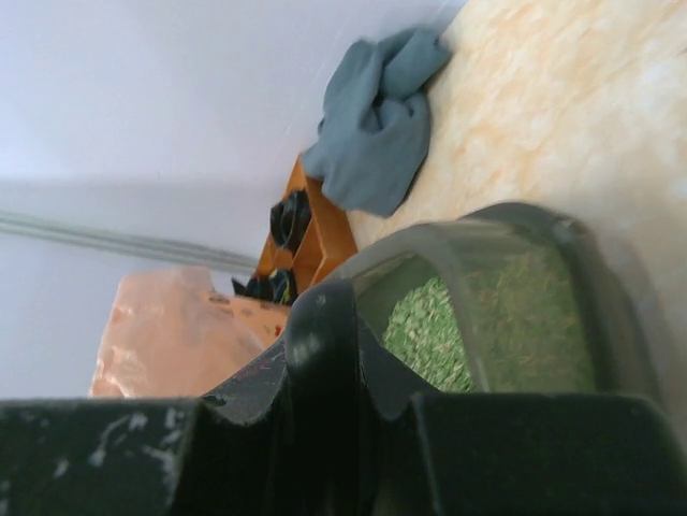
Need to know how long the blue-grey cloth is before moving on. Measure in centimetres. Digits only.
20.0
